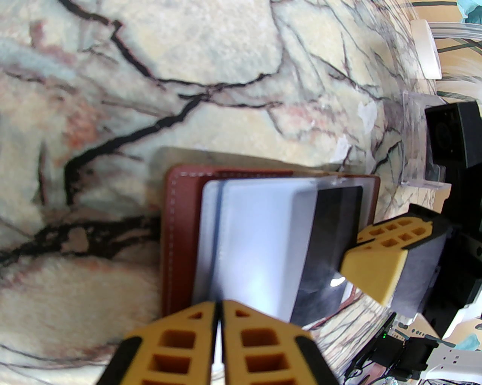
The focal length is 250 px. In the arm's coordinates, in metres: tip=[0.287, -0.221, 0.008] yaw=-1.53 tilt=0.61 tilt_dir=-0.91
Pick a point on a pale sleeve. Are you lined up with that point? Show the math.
Pale sleeve: pixel (256, 241)
Spot straight below the gripper: (200, 295)
Gap right in the picture ~ 0.019 m
Gap up in the picture ~ 0.024 m
Picture right, in the arm's axes = (cos(yaw), sin(yaw)) = (cos(-1.53), sin(-1.53)) = (0.041, -0.999)
Picture up, in the arm's axes = (-sin(yaw), cos(yaw)) = (0.999, 0.041)
Move = gap right * picture right + gap up * picture up = 0.019 * (0.041, -0.999) + 0.024 * (0.999, 0.041) = (0.025, -0.018) m
Goal = tip + move = (0.287, -0.221) + (0.025, -0.018) = (0.312, -0.239) m
Length of the move = sqrt(0.025**2 + (-0.018)**2) = 0.031 m
Lined up (within 0.02 m)? 0.031 >= 0.02, so no
